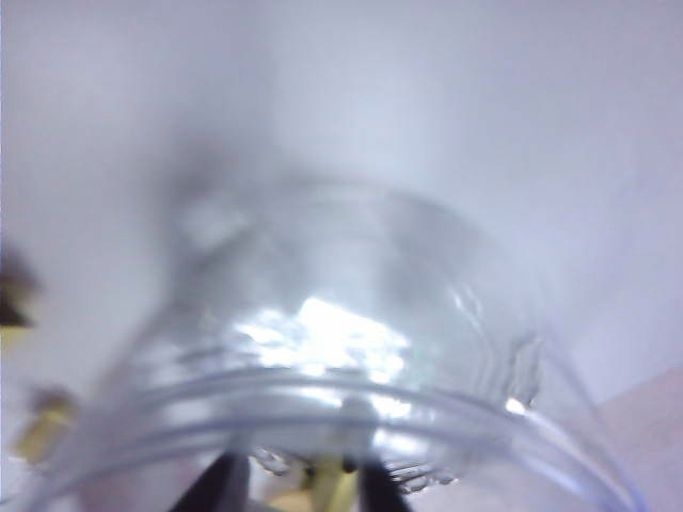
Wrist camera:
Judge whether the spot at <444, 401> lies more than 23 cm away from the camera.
no
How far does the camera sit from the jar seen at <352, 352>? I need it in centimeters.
Looks like 12.2 cm.
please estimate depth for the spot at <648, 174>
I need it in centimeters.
Roughly 10.0 cm from the viewpoint.
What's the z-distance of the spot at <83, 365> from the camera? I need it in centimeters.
13.7 cm from the camera.
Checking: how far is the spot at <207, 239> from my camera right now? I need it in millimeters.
About 115 mm from the camera.
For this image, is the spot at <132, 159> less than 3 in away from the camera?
no
